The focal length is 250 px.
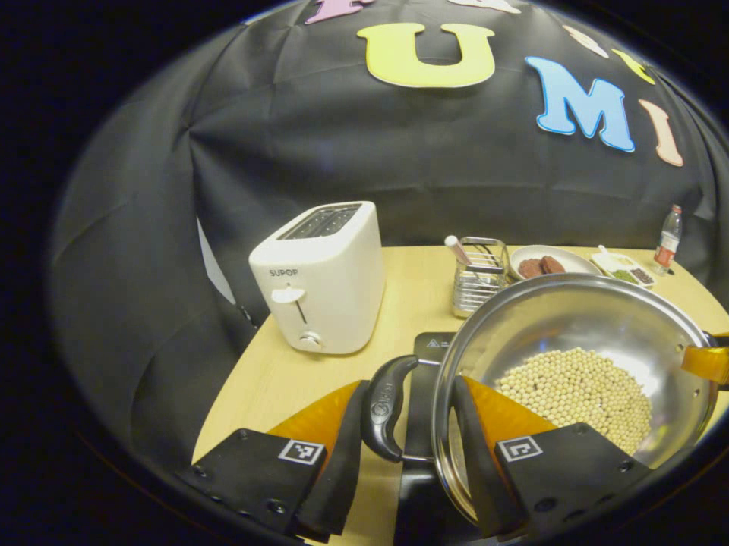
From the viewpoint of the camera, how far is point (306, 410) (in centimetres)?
10.3

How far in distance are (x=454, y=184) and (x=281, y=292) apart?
1.480ft

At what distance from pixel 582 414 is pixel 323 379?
29.7 cm

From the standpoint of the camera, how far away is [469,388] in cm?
11.2

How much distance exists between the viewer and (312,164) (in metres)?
0.52

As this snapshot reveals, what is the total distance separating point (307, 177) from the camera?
536 mm

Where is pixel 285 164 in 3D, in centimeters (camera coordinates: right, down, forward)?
(-20.6, -29.6, 52.1)

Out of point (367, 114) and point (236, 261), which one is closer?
point (367, 114)

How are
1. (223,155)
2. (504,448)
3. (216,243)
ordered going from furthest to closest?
(216,243)
(223,155)
(504,448)

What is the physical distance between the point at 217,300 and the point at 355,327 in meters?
0.53

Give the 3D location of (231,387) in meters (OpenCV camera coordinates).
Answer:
(-0.207, 0.186, 0.283)

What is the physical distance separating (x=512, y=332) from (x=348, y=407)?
0.15 metres

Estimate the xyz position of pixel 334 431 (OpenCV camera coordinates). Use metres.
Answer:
(-0.017, 0.078, 0.085)

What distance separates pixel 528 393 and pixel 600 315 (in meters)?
0.12

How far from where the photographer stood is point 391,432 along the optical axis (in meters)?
0.10

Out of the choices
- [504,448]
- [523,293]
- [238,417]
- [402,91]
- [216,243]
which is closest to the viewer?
[504,448]

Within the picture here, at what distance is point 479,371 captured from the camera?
0.535ft

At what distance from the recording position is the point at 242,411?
0.25 metres

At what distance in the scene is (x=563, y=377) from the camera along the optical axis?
14.3cm

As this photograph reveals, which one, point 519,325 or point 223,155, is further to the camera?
point 223,155

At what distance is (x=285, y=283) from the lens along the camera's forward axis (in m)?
0.25

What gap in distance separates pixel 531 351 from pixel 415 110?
0.55 m

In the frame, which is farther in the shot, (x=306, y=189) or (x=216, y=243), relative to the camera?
(x=216, y=243)
